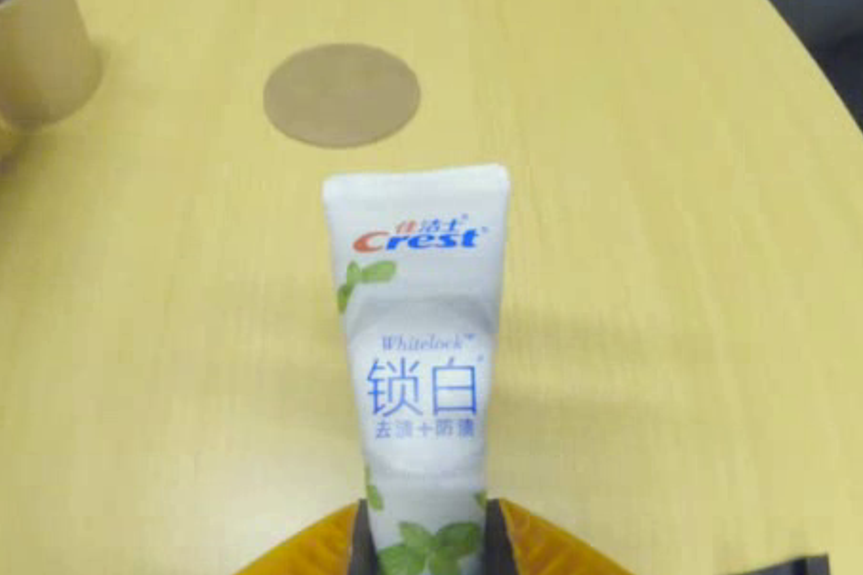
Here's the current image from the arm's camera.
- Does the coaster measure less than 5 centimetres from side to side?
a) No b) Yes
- a)
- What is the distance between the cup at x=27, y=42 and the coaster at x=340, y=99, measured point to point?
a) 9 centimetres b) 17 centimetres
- b)
